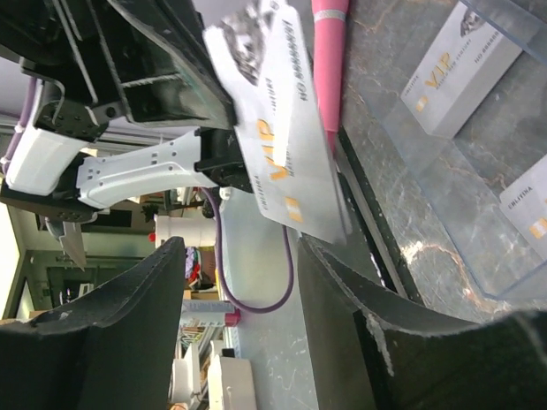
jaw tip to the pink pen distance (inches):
14.4
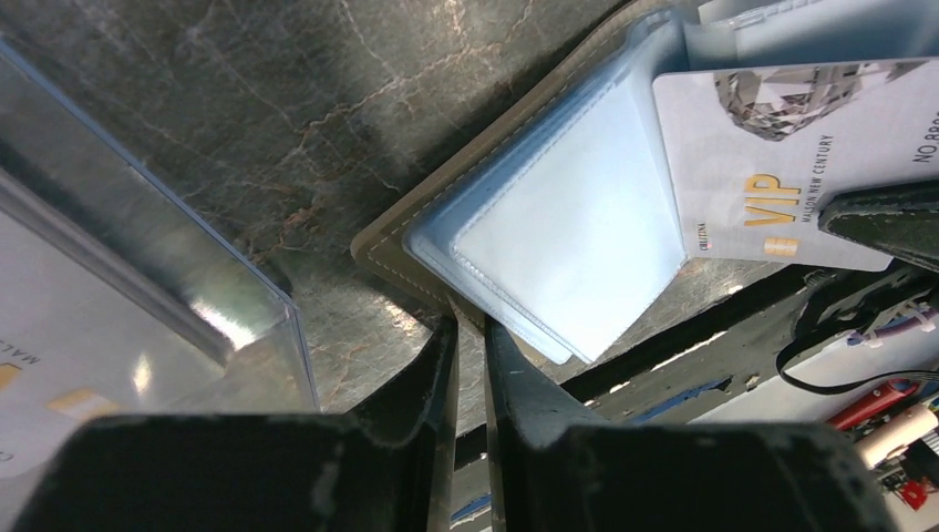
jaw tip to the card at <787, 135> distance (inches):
3.8
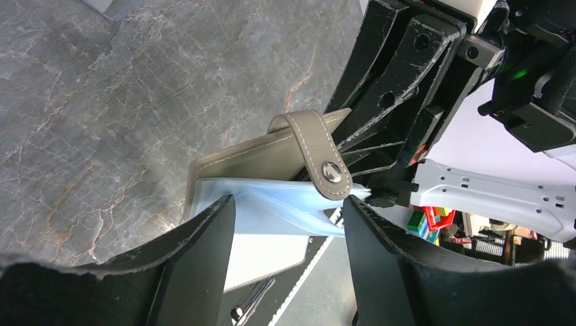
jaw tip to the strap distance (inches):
1.5
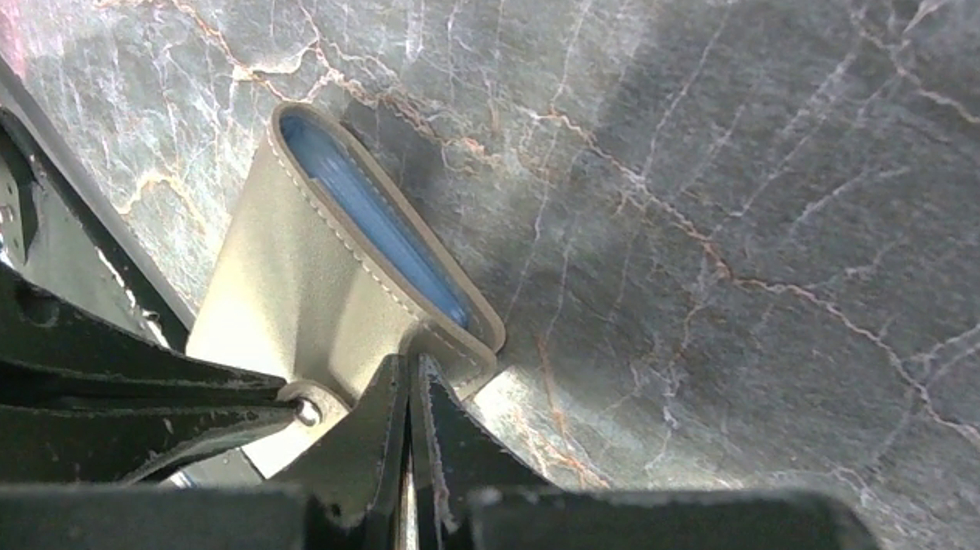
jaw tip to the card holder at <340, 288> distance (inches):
0.9
